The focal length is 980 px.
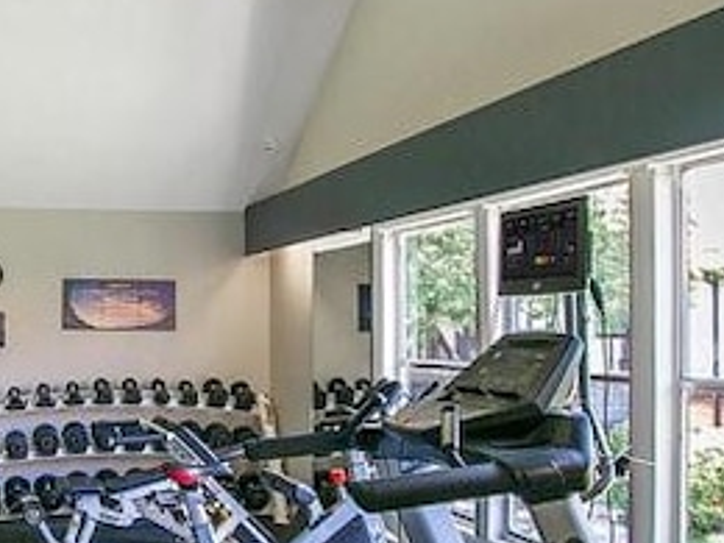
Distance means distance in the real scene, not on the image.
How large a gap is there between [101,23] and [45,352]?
289 cm

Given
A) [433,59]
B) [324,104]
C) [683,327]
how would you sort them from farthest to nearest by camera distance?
[324,104] > [433,59] > [683,327]

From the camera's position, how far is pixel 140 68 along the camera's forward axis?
21.1 feet

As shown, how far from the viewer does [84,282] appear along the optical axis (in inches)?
309

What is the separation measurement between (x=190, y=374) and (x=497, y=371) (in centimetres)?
544

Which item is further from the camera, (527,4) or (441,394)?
(527,4)

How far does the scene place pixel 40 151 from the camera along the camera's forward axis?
7104 millimetres

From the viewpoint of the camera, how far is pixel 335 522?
3961mm

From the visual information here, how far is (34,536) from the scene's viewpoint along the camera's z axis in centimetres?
678

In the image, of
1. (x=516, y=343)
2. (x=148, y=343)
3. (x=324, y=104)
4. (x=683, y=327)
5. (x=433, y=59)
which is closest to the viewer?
(x=516, y=343)

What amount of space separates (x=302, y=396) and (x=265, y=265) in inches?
54.1

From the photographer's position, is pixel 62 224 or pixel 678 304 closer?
pixel 678 304

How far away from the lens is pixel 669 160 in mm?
3860

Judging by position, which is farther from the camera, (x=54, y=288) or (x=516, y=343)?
(x=54, y=288)

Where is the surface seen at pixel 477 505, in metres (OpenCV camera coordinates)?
(0.59, 1.22, 5.14)

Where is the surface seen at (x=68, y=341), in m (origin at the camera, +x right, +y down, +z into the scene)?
(-2.41, 0.56, 7.76)

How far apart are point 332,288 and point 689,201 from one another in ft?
11.7

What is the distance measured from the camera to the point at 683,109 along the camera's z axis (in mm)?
3612

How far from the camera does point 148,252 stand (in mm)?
8053

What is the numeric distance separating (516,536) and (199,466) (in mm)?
1699

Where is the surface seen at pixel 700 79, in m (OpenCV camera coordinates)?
(1.09, -0.62, 3.55)

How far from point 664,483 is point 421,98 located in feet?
8.05

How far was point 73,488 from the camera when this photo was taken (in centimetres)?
570
